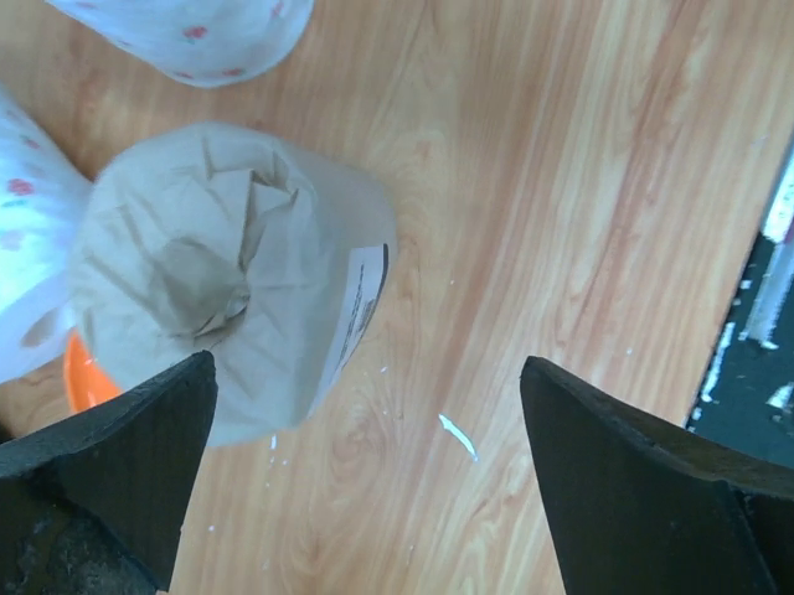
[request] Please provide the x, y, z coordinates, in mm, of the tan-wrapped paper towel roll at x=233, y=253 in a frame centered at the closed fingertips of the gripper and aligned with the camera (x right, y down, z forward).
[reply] (-45, -34, 29)
